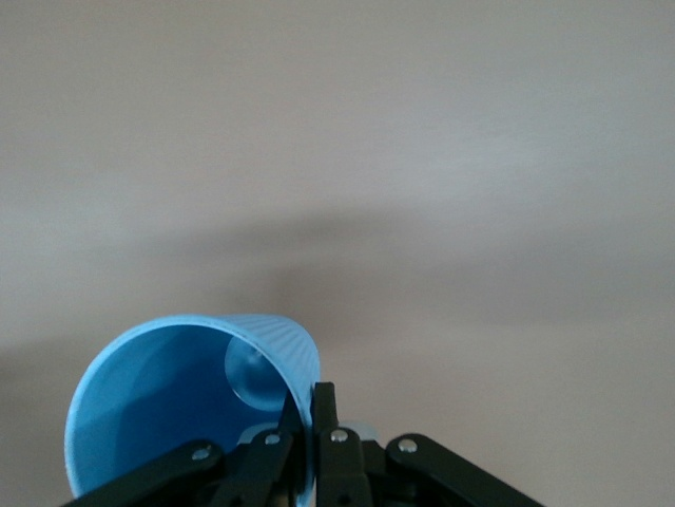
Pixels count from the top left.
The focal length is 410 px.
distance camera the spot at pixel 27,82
The depth is 39.2 cm.

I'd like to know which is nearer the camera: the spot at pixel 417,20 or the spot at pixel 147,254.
The spot at pixel 417,20 is nearer the lens.

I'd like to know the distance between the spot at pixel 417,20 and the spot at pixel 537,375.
I get 33.4 cm.

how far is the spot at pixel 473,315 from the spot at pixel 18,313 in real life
roughly 47.1 cm

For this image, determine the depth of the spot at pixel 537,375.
It's roughly 37.8 cm from the lens.

